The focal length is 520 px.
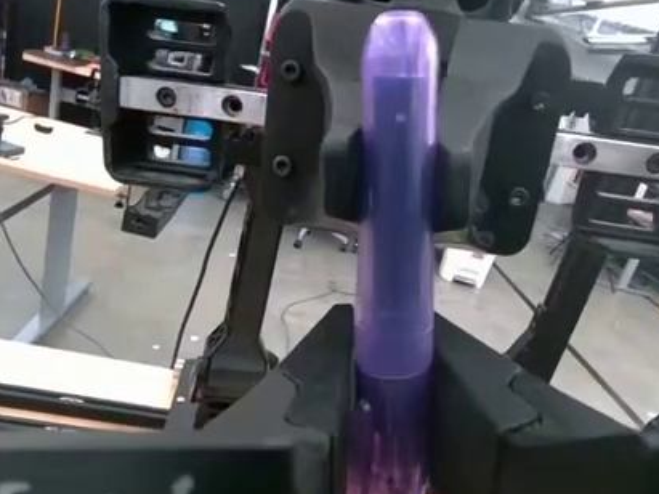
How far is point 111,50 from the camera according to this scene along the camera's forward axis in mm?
151

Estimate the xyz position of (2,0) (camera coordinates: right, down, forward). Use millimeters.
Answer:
(-2776, -2089, 4375)

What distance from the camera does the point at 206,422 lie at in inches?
24.89

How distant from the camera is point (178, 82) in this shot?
157 millimetres

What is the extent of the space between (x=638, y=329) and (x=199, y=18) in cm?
479.8

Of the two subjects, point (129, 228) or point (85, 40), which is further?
point (85, 40)

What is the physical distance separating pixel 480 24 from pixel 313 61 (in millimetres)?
44

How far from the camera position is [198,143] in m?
0.171

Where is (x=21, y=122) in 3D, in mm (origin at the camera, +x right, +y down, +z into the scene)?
(-1299, -525, 2185)

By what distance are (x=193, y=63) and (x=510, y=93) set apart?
3.84 inches

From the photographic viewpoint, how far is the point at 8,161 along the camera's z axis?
67.90 inches

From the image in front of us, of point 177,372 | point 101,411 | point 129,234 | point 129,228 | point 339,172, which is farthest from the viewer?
point 129,234

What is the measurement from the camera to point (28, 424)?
2.034 feet

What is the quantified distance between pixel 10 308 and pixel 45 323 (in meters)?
0.204

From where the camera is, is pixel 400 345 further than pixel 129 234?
No

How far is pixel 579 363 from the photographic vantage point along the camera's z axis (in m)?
3.295

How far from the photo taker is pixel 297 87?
136 millimetres

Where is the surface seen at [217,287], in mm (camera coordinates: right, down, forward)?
(-664, 241, 3083)

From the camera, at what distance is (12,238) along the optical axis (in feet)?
9.532

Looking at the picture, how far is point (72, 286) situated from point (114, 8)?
275.1cm

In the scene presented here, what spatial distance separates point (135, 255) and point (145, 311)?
2.143 ft

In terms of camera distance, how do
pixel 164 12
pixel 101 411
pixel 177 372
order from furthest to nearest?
1. pixel 177 372
2. pixel 101 411
3. pixel 164 12

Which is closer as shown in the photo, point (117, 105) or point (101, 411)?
point (117, 105)
